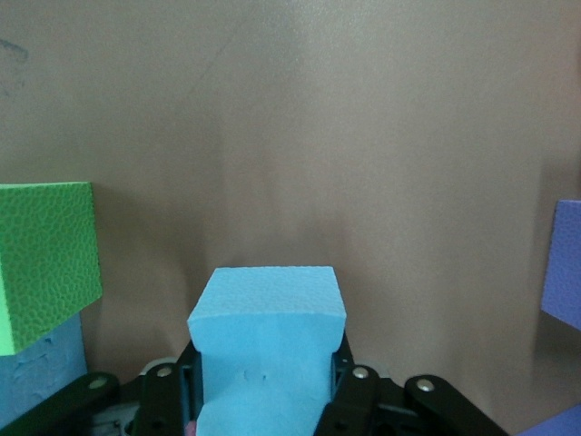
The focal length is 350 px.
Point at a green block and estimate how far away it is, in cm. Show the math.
Position in the image: (45, 263)
Endpoints: (51, 183), (51, 330)
Size in the image = 330 - 183 = 147 px
Real size ≈ 6.1 cm
Depth = focal length × real size / size in the image = 350 × 6.1 / 147 = 14.5 cm
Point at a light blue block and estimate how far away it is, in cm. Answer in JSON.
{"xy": [268, 337], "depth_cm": 12.9}
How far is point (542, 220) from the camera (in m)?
0.182
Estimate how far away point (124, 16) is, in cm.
16.4
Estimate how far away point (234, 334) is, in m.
0.128
